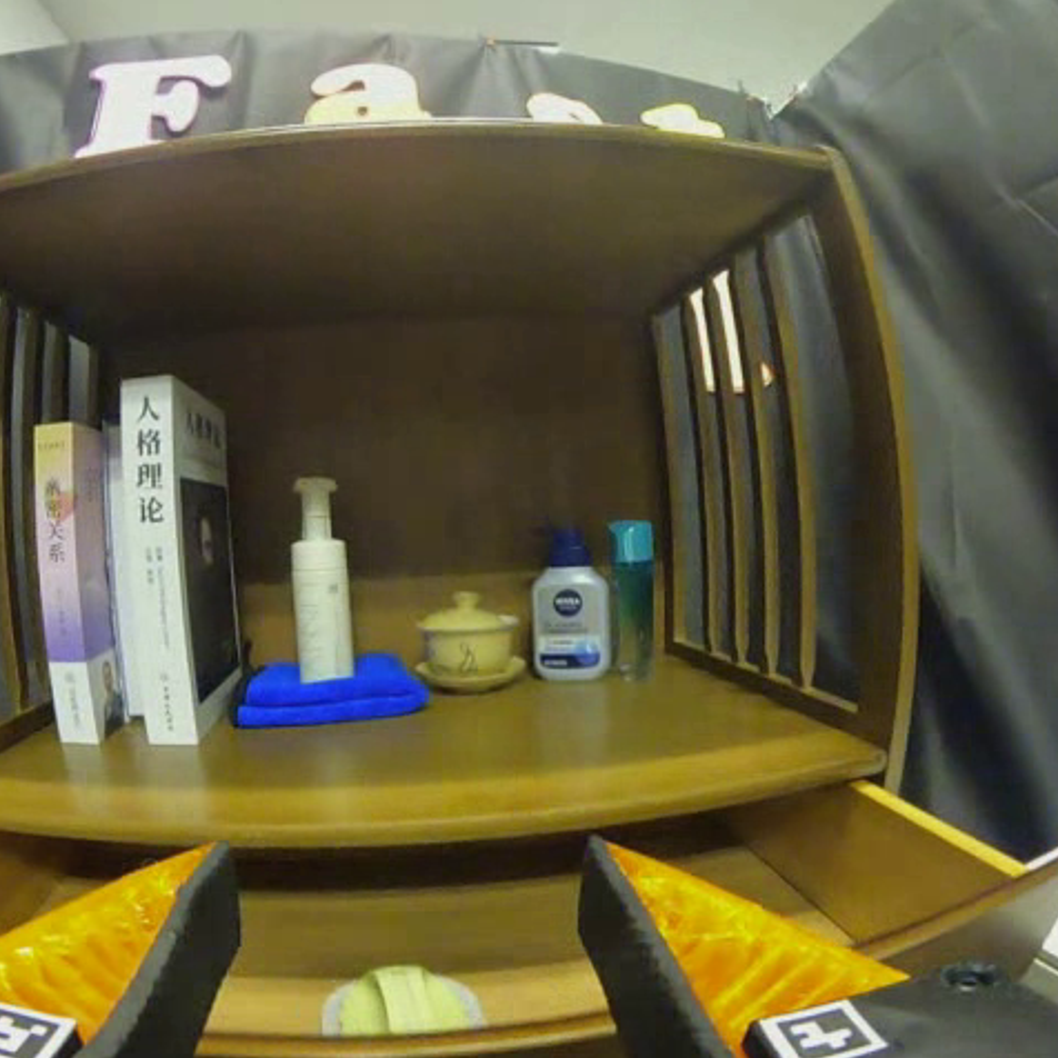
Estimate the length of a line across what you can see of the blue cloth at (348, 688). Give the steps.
Actual size ≈ 12.7 cm
Edge pixels: (241, 700), (420, 680)
Size in pixels = √((420 - 241)² + (700 - 680)²) = 180 px
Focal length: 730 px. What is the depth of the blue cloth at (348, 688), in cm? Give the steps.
Depth = focal length × actual size / size in pixels = 730 × 12.7 / 180 = 51.5 cm
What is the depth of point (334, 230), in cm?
43.0
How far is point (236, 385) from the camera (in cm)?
64.6
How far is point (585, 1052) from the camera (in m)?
0.166
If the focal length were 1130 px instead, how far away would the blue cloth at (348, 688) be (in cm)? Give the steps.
Depth = focal length × actual size / size in pixels = 1130 × 12.7 / 180 = 79.7 cm
